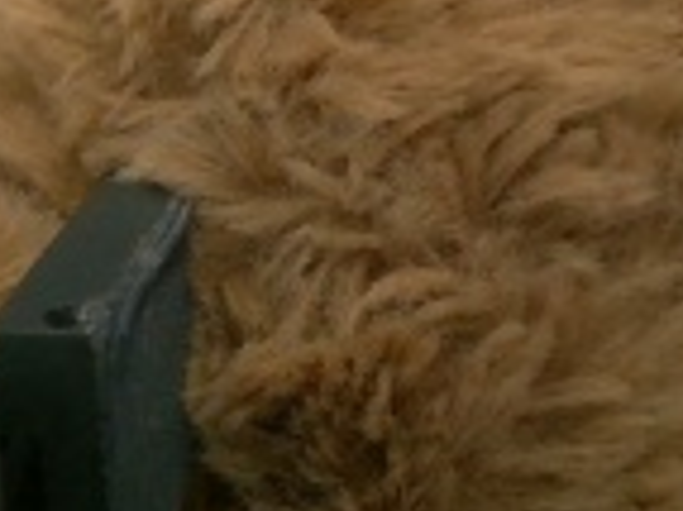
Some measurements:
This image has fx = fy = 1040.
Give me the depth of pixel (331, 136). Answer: ~3.1 in
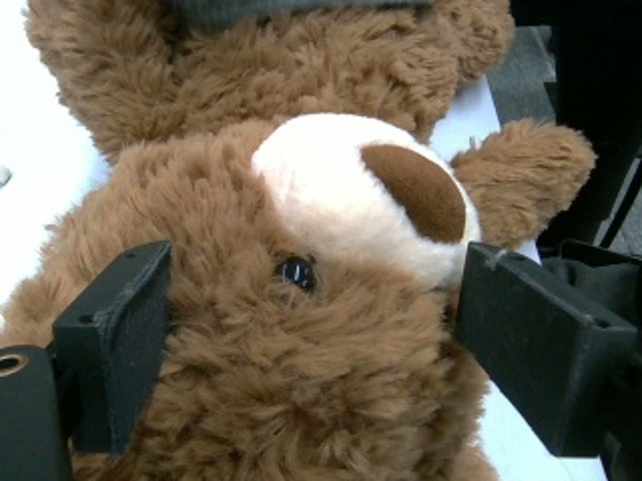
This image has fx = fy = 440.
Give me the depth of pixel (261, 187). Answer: ~4.5 in
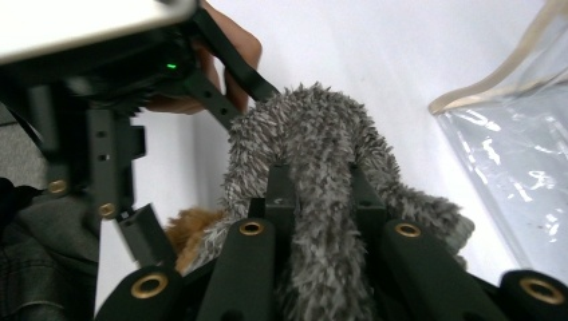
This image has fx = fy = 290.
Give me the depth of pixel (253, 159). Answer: ~3.9 in
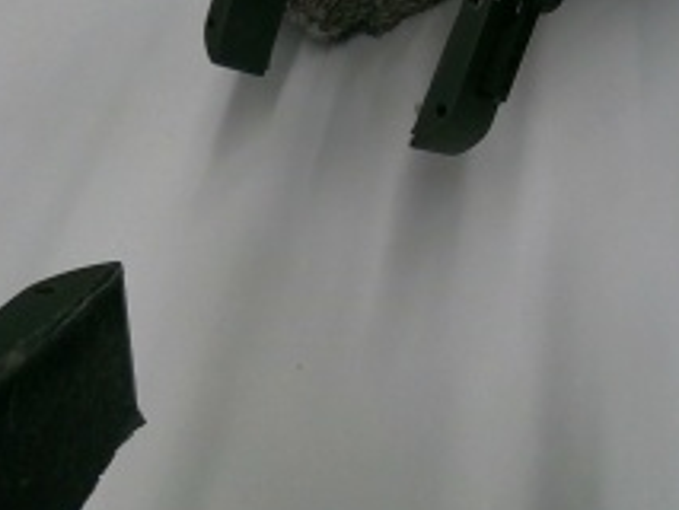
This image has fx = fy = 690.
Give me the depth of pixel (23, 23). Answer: ~12.5 in
